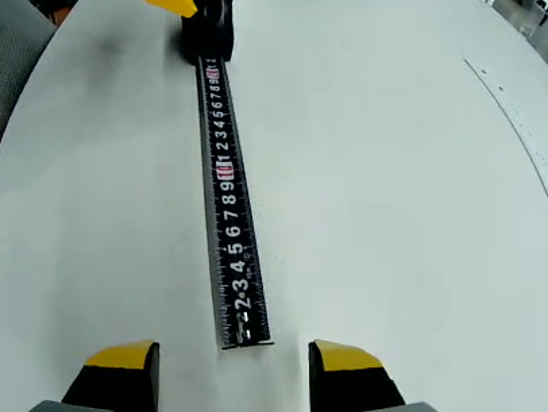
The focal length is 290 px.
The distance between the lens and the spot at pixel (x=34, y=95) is 21 centimetres.
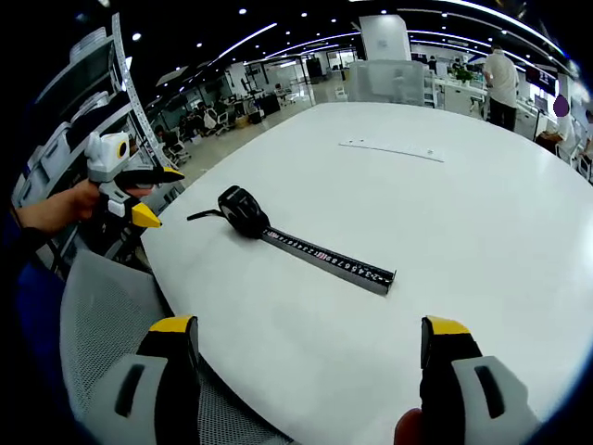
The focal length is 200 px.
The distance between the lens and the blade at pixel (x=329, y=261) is 26 centimetres.
